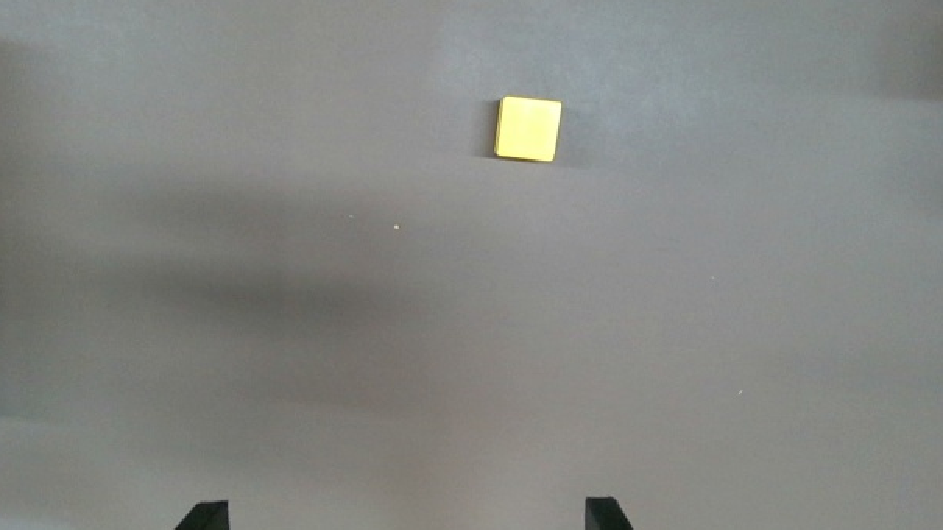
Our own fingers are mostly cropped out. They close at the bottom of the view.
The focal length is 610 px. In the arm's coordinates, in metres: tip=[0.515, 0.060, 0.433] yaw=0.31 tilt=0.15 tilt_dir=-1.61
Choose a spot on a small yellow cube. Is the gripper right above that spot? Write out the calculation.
Small yellow cube: at (529, 120)
Going straight down, the gripper lands at: (454, 239)
Offset right in the image ≈ 0.065 m
Offset up in the image ≈ 0.109 m
Image right, in the arm's axes = (cos(yaw), sin(yaw)) = (cos(0.31), sin(0.31)) = (0.952, 0.305)
Image up, in the arm's axes = (-sin(yaw), cos(yaw)) = (-0.305, 0.952)
Move = offset right × image right + offset up × image up = 0.065 × (0.952, 0.305) + 0.109 × (-0.305, 0.952) = (0.029, 0.124) m
New position = tip + move = (0.515, 0.060) + (0.029, 0.124) = (0.544, 0.184) m
Distance to move = √(0.029² + 0.124²) = 0.127 m
Lined up (within 0.02 m)? 0.127 ≥ 0.02, so no
